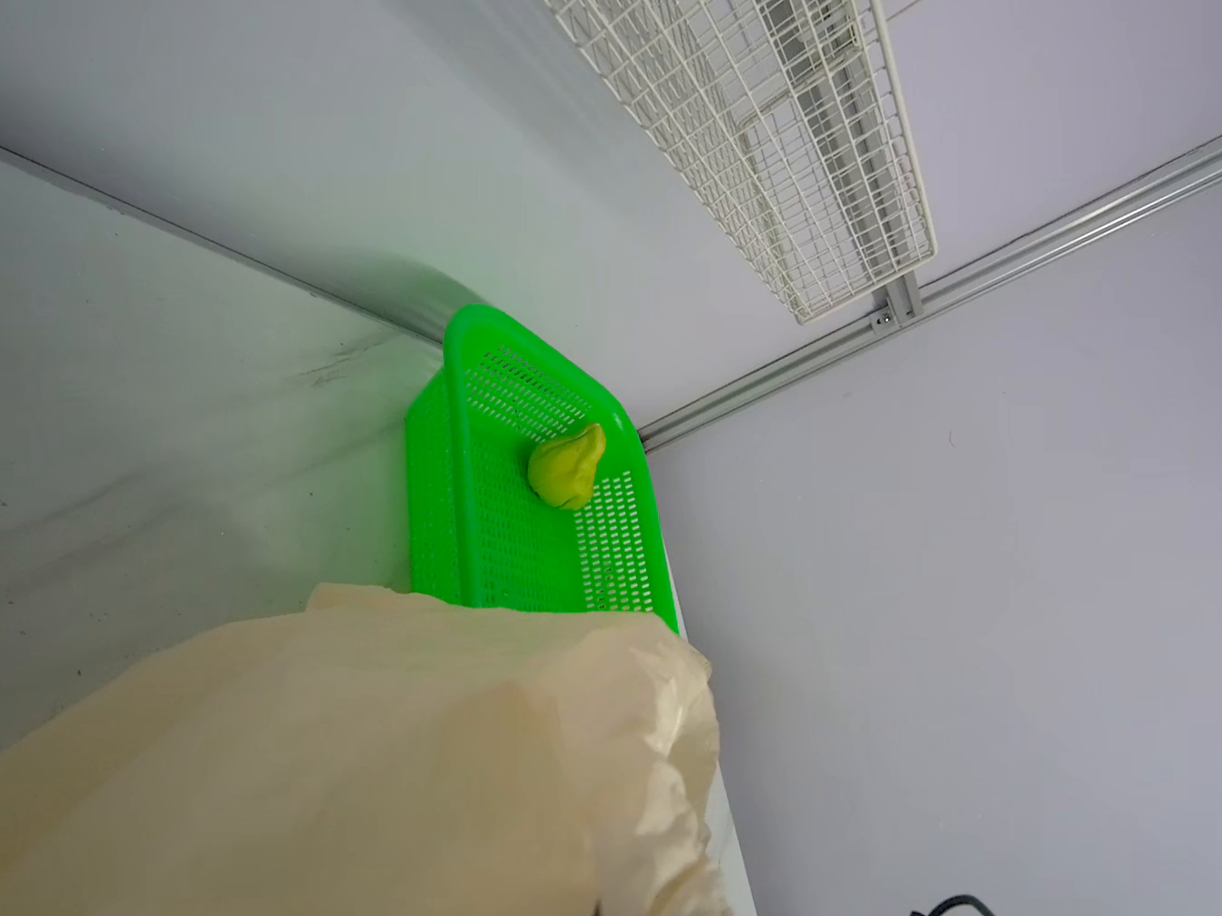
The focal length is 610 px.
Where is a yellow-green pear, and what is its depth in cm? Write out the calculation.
Position in the image: (568, 464)
Edges: (531, 452), (598, 471)
Apparent span = sqrt((598 - 531)^2 + (471 - 452)^2) = 70 px
Real span: about 6.8 cm
Depth = focal length * real span / apparent span = 610 * 6.8 / 70 = 59.3 cm
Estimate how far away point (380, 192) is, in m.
0.423
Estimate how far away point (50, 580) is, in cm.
28.3
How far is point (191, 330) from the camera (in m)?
0.374
